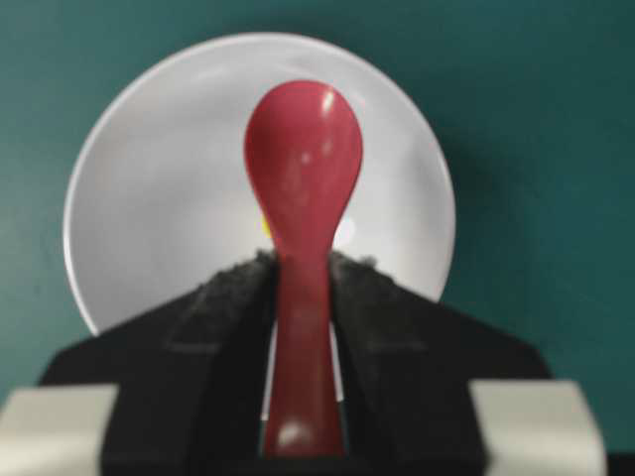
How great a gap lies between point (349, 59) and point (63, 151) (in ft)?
0.539

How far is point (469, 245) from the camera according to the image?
0.324m

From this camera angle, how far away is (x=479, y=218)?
0.327 metres

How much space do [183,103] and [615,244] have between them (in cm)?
22.1

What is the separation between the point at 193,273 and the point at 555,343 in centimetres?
17.7

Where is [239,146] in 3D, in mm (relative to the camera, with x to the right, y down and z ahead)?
(-37, -50, 318)

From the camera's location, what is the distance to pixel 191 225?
1.028 feet

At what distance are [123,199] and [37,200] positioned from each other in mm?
78

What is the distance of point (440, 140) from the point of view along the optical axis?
0.336 metres

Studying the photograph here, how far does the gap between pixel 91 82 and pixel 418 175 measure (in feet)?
0.612

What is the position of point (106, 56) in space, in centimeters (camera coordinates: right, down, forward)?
(-11.2, -10.4, 34.9)

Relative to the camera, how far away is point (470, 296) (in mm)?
319

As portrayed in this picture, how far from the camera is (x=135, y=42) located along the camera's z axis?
349mm

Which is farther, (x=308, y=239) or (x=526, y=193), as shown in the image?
(x=526, y=193)

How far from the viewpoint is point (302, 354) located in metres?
0.152

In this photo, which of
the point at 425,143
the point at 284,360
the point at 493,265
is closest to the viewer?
the point at 284,360

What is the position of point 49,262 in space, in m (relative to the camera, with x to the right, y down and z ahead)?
(-0.137, 0.008, 0.334)

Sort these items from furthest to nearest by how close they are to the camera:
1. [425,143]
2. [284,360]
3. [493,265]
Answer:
[493,265], [425,143], [284,360]

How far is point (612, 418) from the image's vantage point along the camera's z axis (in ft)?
0.991

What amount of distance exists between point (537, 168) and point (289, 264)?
0.689ft

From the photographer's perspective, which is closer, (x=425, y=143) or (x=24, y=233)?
(x=425, y=143)

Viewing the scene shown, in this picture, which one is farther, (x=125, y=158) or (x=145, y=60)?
(x=145, y=60)

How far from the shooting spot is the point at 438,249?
0.853 ft
